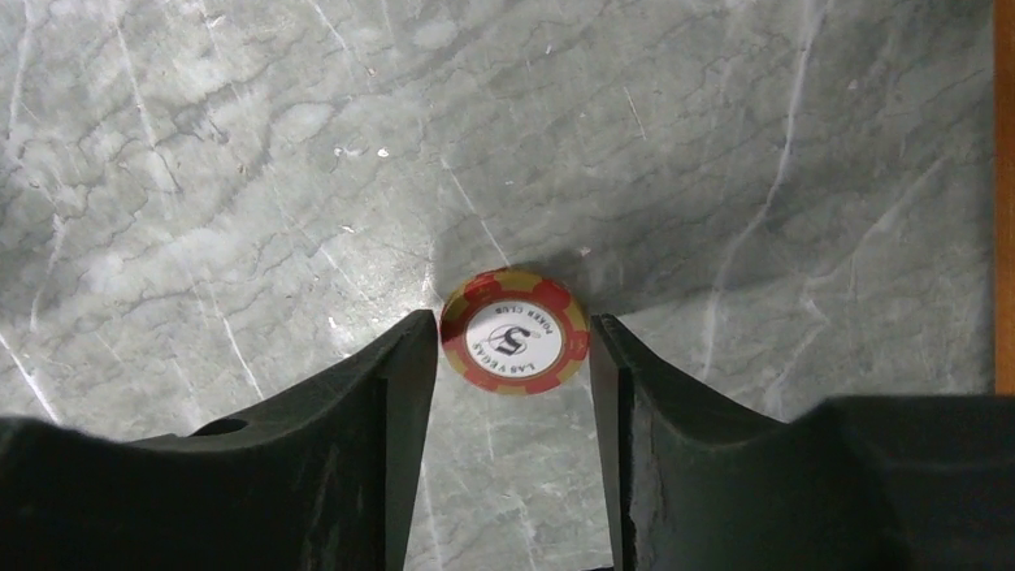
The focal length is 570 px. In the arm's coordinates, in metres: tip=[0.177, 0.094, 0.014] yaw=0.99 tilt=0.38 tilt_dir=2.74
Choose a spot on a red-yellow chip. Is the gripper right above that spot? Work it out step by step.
Red-yellow chip: pixel (515, 332)
Spot straight below the gripper: (514, 323)
Error right in the image ≈ 0.001 m
Error up in the image ≈ -0.003 m
Image right, in the arm's axes = (cos(yaw), sin(yaw)) = (cos(0.99), sin(0.99)) = (0.549, 0.836)
Image up, in the arm's axes = (-sin(yaw), cos(yaw)) = (-0.836, 0.549)
Move = error right × image right + error up × image up = 0.001 × (0.549, 0.836) + (-0.003) × (-0.836, 0.549) = (0.003, -0.001) m
New position = tip + move = (0.177, 0.094) + (0.003, -0.001) = (0.180, 0.093) m
Length of the move = √(0.003² + (-0.001)²) = 0.003 m
Lined up (within 0.02 m)? 0.003 < 0.02, so yes
